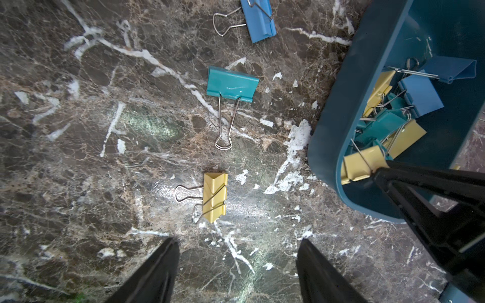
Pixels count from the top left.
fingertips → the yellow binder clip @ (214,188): 9.3 centimetres.
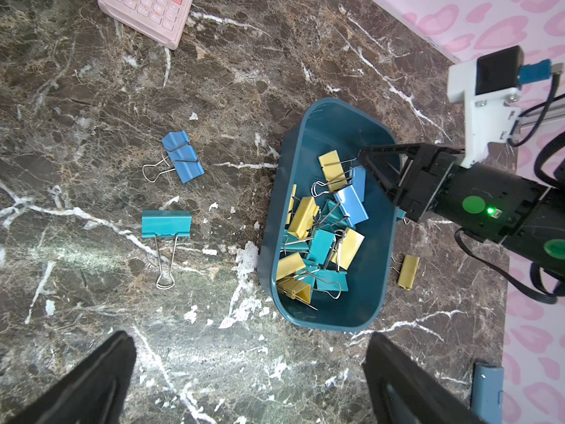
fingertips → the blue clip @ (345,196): 27.7 centimetres.
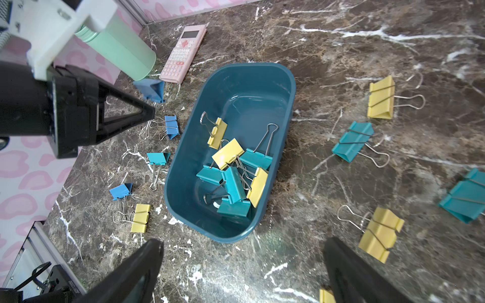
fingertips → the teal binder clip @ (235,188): 16.9 centimetres.
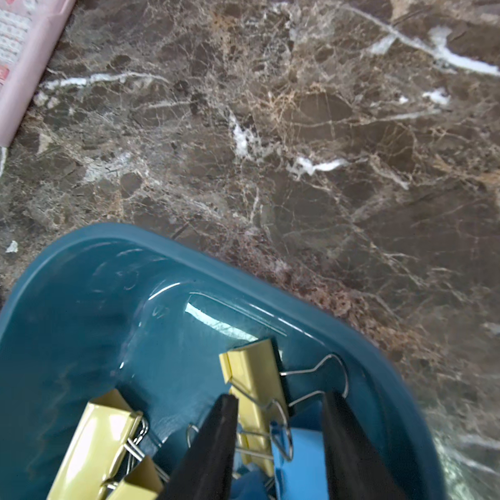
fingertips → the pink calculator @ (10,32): 30.0 centimetres.
